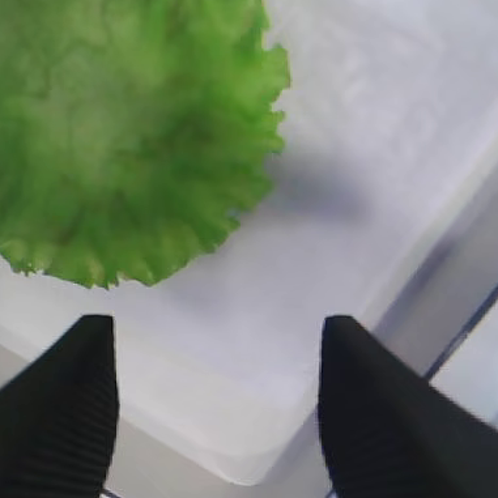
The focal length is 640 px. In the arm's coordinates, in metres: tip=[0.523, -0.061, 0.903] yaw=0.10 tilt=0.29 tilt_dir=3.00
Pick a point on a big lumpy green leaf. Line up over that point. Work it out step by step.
Big lumpy green leaf: at (90, 92)
Going straight down, the gripper lands at: (292, 220)
Offset right in the picture ≈ -0.056 m
Offset up in the picture ≈ 0.039 m
Picture right, in the arm's axes = (cos(yaw), sin(yaw)) = (cos(0.10), sin(0.10)) = (0.995, 0.100)
Picture up, in the arm's axes = (-sin(yaw), cos(yaw)) = (-0.100, 0.995)
Move = offset right × picture right + offset up × picture up = -0.056 × (0.995, 0.100) + 0.039 × (-0.100, 0.995) = (-0.060, 0.033) m
New position = tip + move = (0.523, -0.061) + (-0.060, 0.033) = (0.463, -0.028) m
Distance to move = √((-0.060)² + 0.033²) = 0.068 m
Lined up already (within 0.02 m)? 0.068 ≥ 0.02, so no
